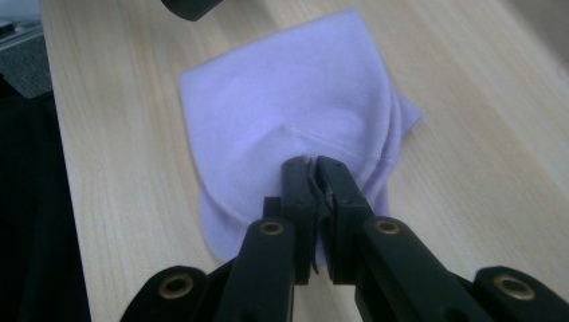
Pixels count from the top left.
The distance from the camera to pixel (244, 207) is 0.098 m.
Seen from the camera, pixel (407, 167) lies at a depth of 0.125 m.
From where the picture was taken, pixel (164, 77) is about 0.150 m away.
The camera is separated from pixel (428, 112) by 0.133 m.
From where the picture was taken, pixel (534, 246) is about 0.112 m away.
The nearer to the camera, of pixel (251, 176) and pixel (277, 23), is pixel (251, 176).
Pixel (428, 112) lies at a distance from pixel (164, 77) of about 0.131 m.
